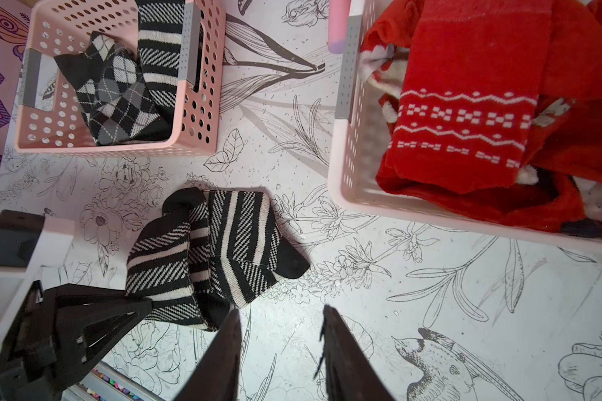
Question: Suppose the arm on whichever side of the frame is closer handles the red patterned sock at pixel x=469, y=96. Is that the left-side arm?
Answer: no

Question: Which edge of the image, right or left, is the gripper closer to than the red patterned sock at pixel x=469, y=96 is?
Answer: left

